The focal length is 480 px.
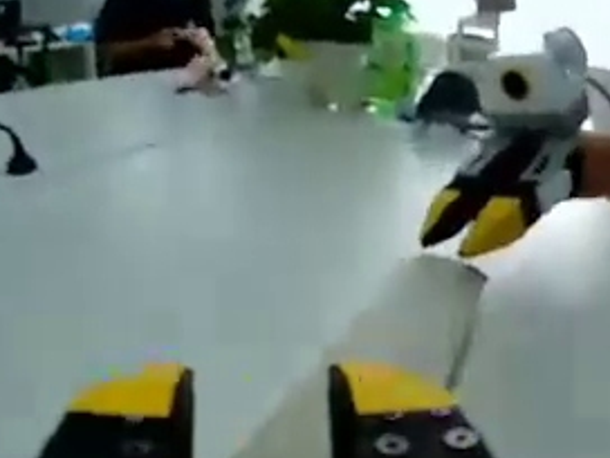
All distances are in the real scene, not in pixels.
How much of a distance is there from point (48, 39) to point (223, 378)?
125.02 inches

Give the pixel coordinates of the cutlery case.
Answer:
[324,454]

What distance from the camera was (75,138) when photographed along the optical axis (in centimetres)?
59.3

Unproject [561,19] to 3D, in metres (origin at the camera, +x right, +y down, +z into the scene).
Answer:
(1.325, -0.994, 1.944)

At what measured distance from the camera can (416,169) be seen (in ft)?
1.88

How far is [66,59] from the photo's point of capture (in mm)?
2710

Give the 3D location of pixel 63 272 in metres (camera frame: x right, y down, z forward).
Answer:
(-0.164, 0.034, 0.293)

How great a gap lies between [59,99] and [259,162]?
56.4 cm

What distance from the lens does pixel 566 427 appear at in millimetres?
196

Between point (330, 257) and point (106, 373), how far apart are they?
7.42 inches

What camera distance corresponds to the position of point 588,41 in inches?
75.32

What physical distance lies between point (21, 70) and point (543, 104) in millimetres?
3098

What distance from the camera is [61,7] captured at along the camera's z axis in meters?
4.01

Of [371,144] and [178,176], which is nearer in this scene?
[178,176]

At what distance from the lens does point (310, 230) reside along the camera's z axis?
0.39 m

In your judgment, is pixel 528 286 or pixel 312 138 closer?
pixel 528 286

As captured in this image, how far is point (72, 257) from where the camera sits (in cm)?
31.3

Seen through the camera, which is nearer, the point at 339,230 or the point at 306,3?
the point at 339,230
